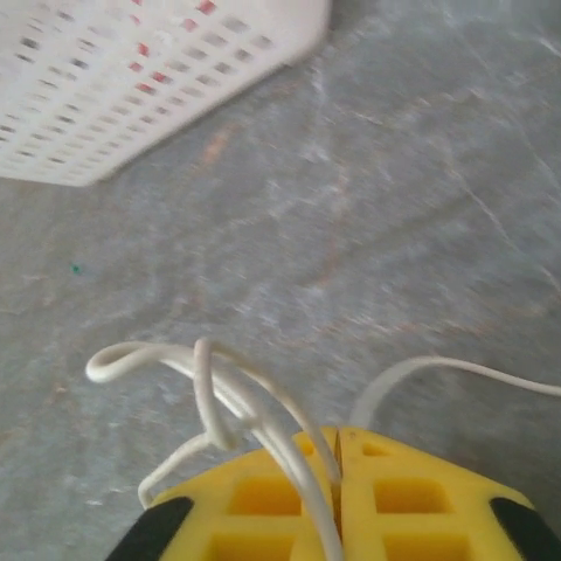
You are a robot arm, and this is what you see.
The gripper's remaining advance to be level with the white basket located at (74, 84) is 11.5 cm.
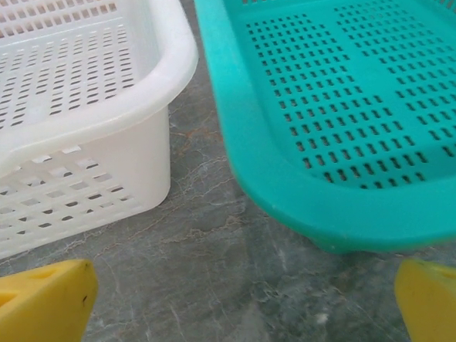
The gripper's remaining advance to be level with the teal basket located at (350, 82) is 18.6 cm.
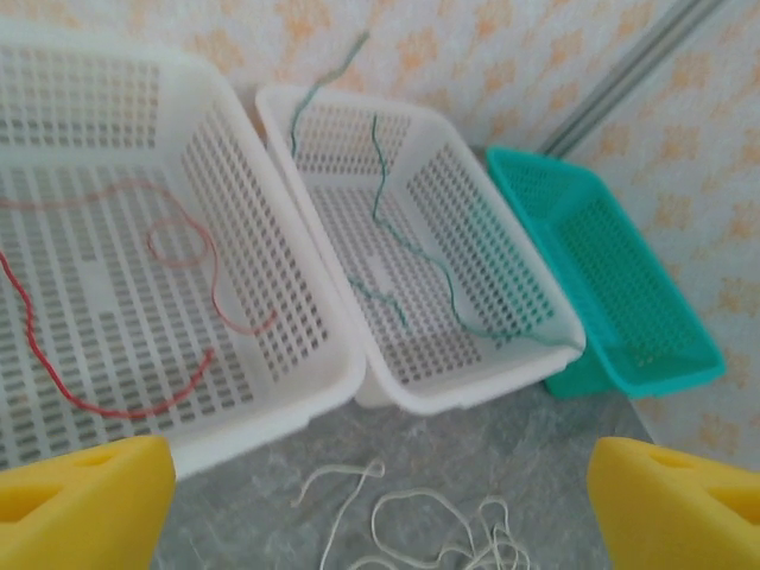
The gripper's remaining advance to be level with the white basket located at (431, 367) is 33.1 cm.
